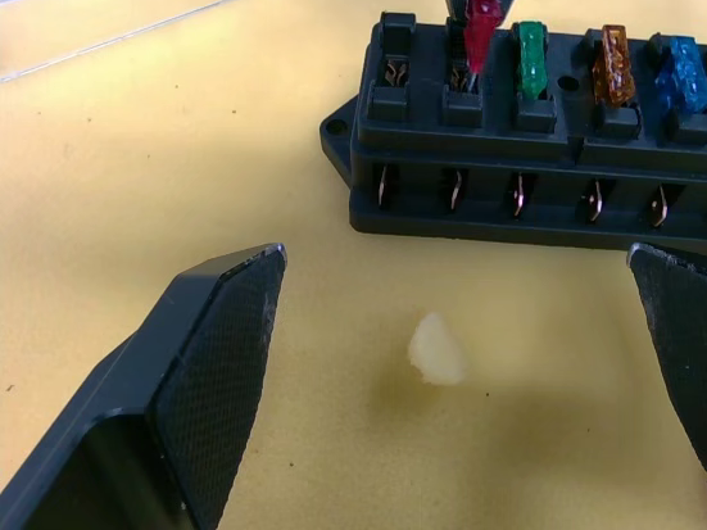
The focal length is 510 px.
(1) How wide is the pale crumb, for grasping purposes, in cm? Just the number.
Solution: 1.1
